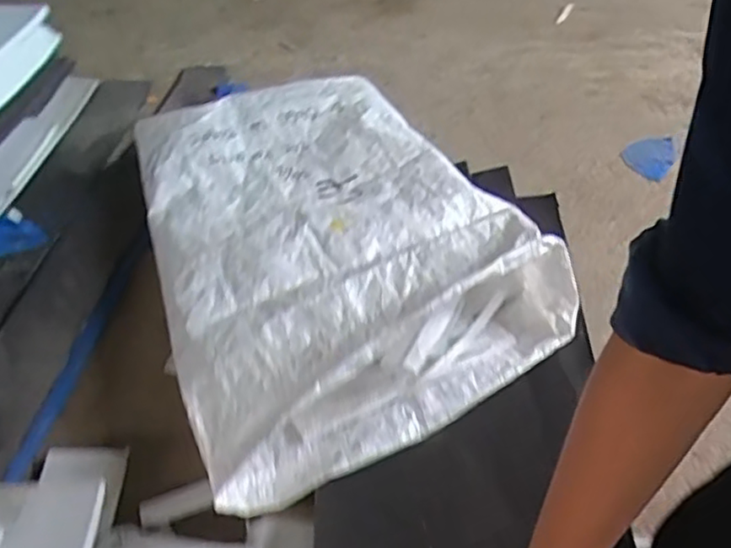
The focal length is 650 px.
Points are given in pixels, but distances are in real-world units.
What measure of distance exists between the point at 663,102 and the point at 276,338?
102.9 cm

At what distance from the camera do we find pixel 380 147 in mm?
1036

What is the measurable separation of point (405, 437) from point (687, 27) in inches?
52.64

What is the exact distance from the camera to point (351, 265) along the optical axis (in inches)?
32.30

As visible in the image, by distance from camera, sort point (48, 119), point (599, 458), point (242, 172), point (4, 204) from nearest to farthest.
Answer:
point (599, 458)
point (242, 172)
point (4, 204)
point (48, 119)

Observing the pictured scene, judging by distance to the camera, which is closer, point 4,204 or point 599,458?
point 599,458

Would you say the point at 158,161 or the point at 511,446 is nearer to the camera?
the point at 511,446

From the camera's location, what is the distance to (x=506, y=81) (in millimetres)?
1505

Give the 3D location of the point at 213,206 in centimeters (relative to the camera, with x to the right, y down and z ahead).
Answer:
(-22.6, -10.0, 95.3)

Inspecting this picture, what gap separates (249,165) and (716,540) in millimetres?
795

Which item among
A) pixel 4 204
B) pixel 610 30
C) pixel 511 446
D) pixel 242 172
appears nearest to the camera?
pixel 511 446

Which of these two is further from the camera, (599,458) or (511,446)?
(511,446)

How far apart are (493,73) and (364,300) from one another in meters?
0.986

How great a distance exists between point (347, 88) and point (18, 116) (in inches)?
25.28

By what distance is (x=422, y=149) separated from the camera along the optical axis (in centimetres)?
101.8

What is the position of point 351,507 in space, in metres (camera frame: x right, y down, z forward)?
(-0.015, 0.241, 0.667)

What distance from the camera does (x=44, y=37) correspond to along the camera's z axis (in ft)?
4.850

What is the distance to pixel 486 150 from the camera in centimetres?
128.0

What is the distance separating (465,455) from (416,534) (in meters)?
0.103

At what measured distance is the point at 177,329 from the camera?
2.573ft

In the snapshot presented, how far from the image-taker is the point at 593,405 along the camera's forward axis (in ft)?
1.238

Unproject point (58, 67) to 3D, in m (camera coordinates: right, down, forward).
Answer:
(-0.799, -0.539, 1.647)

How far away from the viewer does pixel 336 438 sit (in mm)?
727
